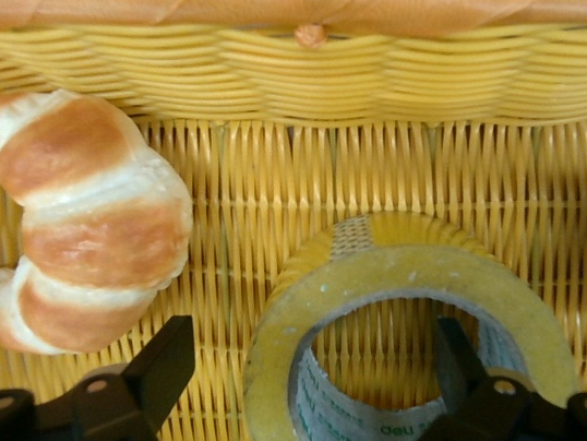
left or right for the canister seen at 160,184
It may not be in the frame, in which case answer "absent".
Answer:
absent
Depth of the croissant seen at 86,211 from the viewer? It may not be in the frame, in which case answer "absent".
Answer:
0.133 m
